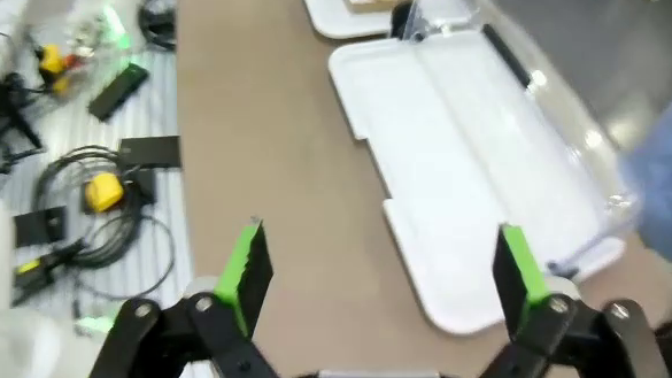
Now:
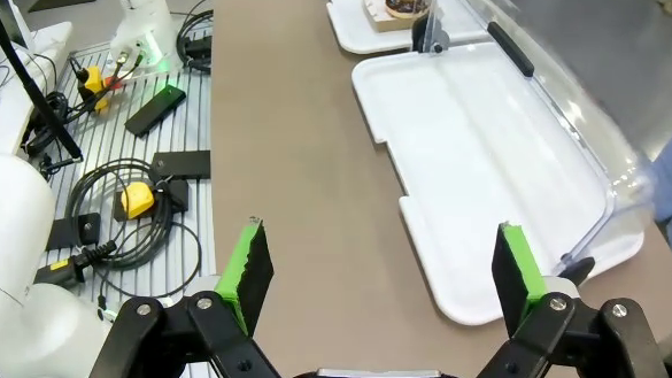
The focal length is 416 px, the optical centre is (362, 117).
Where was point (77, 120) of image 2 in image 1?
[36, 102]
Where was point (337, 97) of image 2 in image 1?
[313, 85]
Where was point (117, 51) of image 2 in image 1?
[77, 26]
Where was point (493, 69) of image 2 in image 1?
[473, 59]
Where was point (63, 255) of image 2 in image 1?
[33, 254]
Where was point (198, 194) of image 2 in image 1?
[166, 184]
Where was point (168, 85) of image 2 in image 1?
[131, 64]
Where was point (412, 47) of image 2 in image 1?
[391, 33]
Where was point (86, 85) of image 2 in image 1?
[46, 65]
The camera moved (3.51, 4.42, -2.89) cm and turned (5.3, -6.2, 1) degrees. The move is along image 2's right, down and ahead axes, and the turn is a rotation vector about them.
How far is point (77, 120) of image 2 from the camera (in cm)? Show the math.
Same point in image 1: (36, 102)
Lens distortion: too large to triangulate
Depth by eye ≈ 84.6 cm
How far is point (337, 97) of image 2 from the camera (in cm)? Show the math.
Same point in image 1: (313, 85)
Lens distortion: small
Corrected for the turn = (313, 85) rotated by (-5.3, 6.2, -1) degrees = (358, 124)
Disparity in y = 124 - 97 = 27 px
Pixels from centre = 124 - 117 = 7 px
Depth = (focal length * move down - pixels from centre * move ahead) / disparity = (416 * 4.42 - 7 * (-2.89)) / 27 = (1838.72 - (-20.23)) / 27 = 1858.95 / 27 = 68.9 cm
